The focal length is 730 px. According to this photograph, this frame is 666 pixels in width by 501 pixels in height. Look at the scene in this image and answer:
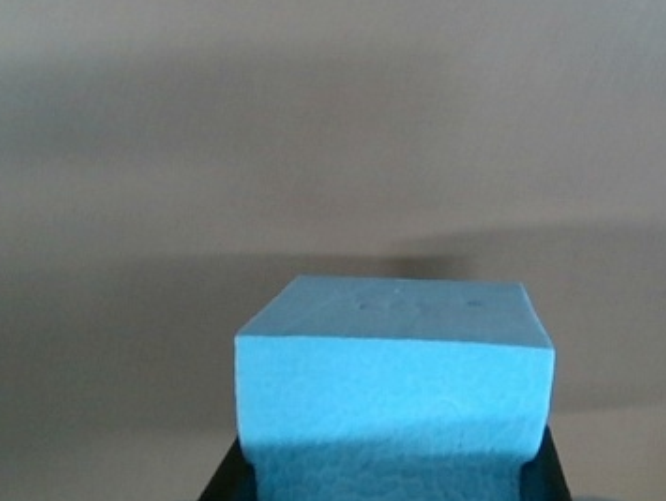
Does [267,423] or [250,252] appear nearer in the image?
[267,423]

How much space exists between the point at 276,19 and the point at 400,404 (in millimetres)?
132

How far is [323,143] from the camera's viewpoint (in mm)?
227

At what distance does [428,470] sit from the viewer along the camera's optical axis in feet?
0.441

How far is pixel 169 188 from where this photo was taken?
0.236 meters

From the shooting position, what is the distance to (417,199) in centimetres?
22.8

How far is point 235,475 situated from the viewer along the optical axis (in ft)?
0.466

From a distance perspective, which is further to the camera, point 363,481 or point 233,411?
point 233,411

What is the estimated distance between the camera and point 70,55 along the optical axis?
0.228m

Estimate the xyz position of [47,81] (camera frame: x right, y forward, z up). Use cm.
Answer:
(-8.5, 23.0, 5.2)

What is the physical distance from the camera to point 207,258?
241 mm

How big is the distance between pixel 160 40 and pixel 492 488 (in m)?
0.162

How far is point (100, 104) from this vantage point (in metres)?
0.231

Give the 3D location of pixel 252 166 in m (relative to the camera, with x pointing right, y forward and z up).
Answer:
(-0.024, 0.231, 0.027)

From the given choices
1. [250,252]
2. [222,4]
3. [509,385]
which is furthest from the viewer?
[250,252]

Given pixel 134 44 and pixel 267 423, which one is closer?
pixel 267 423

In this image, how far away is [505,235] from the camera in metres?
0.228

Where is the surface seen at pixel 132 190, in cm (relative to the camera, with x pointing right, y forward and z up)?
(-6.2, 23.7, 1.9)

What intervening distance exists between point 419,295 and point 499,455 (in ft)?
0.149

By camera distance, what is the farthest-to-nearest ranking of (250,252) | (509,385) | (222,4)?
(250,252) → (222,4) → (509,385)

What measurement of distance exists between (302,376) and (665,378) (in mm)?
156

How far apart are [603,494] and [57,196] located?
0.208 m
